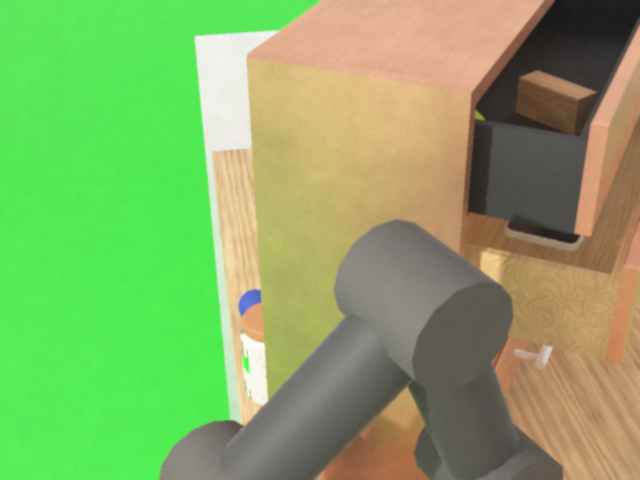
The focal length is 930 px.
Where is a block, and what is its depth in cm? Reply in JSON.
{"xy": [554, 102], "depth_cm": 83.0}
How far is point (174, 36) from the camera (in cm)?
402.1
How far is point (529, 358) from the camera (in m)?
1.01
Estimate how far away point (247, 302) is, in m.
1.15
